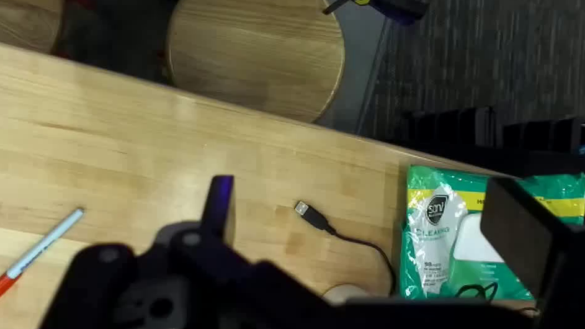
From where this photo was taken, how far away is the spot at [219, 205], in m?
0.132 meters
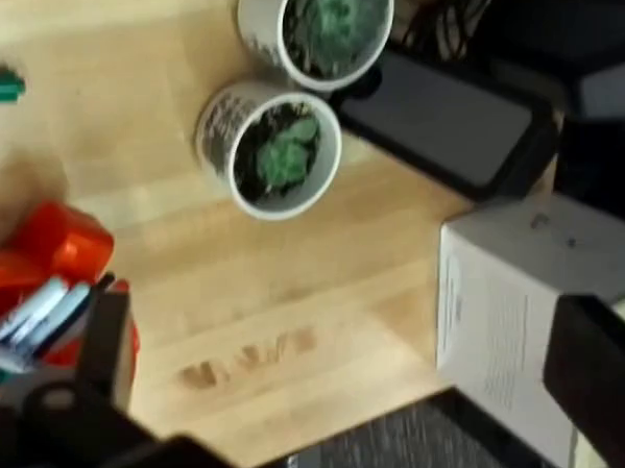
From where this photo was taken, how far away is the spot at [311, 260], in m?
0.581 meters
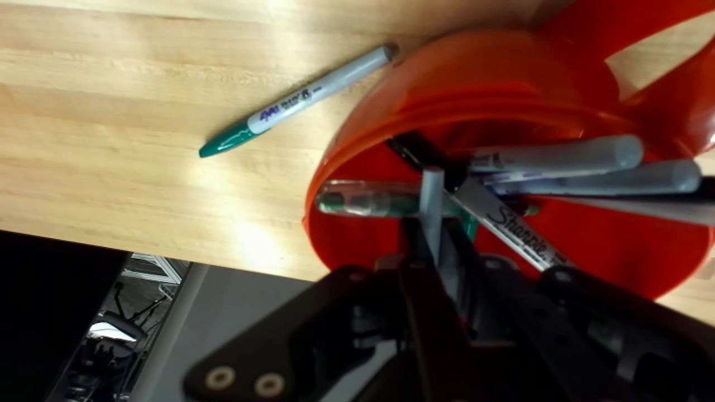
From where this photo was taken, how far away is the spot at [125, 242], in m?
0.383 meters
